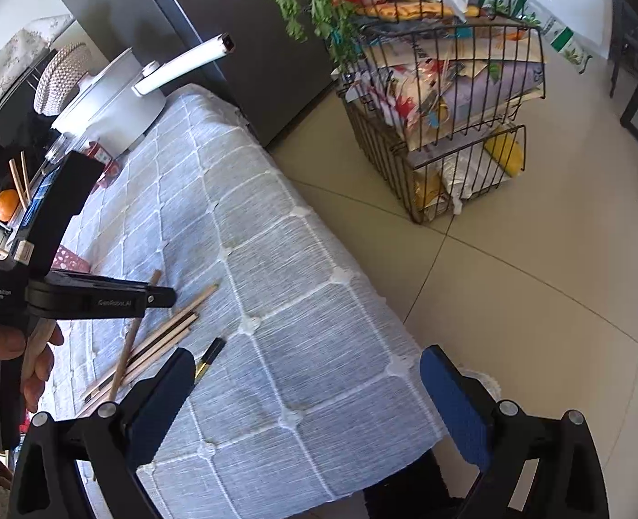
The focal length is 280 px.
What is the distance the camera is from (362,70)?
0.326m

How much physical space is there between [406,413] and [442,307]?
0.383 metres

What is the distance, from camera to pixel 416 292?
50.1 cm

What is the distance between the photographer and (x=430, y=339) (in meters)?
0.459

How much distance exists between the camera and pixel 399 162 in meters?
0.403

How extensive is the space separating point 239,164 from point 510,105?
15.92 inches

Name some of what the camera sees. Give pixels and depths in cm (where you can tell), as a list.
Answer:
- long handle [186, 65]: 34.7 cm
- black wire rack [449, 123]

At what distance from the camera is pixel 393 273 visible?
0.530 meters

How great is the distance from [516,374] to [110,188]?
82.4 centimetres

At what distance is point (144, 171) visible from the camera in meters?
0.376

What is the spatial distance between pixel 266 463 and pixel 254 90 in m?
0.753

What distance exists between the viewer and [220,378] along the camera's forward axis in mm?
178

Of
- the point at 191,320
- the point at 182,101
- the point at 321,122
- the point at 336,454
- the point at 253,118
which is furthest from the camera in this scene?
the point at 321,122

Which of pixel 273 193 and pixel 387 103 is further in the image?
pixel 387 103

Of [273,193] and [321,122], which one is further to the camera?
[321,122]

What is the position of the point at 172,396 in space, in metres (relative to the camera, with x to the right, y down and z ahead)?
(-0.050, 0.047, 0.078)

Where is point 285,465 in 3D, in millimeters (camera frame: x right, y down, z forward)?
(-19, 127, 137)

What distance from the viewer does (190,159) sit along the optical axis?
0.336m
